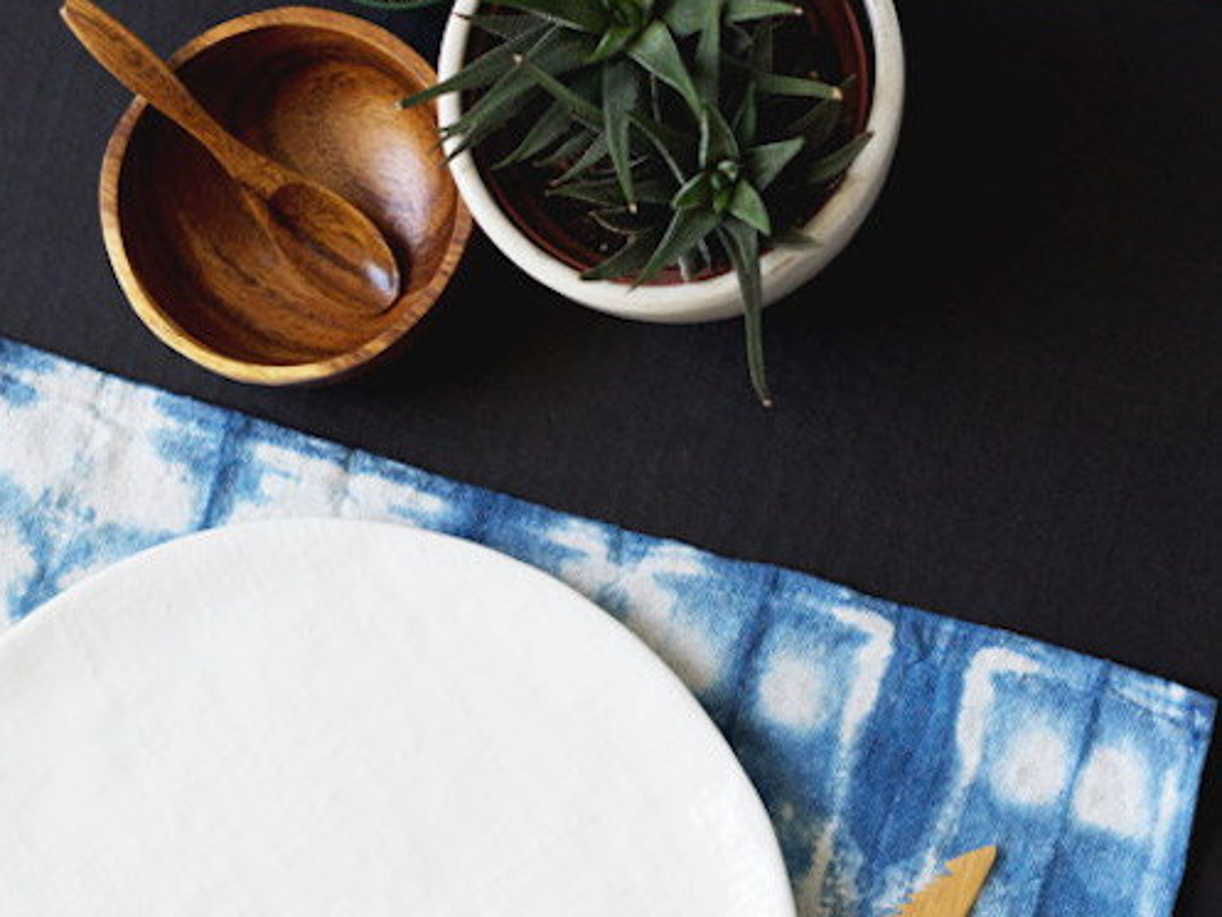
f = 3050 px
the depth at the small wooden bowl located at (313, 136) (inches)? A rough figure will do. 34 inches.
i need the depth for the small succulent pot located at (834, 50)
Answer in inches. A rough figure will do. 32 inches.
What is the distance between the small wooden bowl located at (313, 136) and the small succulent pot located at (834, 50), measured point to point (inches)? A rough figure will do. 6 inches.
Range to the spot at (962, 13) (inches)? A rough figure will do. 34 inches.
